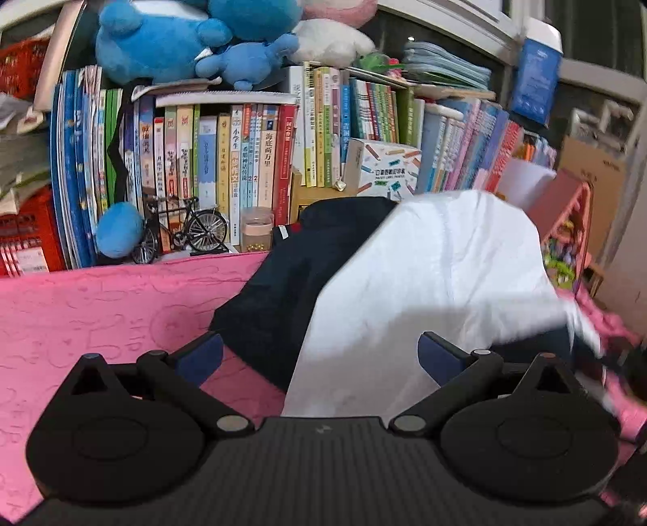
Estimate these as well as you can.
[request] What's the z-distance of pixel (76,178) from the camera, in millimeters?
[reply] Approximately 292 millimeters.
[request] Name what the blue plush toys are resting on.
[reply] The row of books
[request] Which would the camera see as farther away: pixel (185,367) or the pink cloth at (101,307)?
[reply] The pink cloth at (101,307) is more distant.
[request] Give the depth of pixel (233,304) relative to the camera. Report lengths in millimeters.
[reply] Close to 317 millimeters.
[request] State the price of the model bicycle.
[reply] Can't tell from the photo
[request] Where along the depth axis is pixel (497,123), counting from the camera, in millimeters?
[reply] 520 millimeters from the camera.
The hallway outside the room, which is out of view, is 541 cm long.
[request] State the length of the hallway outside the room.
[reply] The hallway is 541 cm long.
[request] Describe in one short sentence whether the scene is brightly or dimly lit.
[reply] The scene is brightly lit.
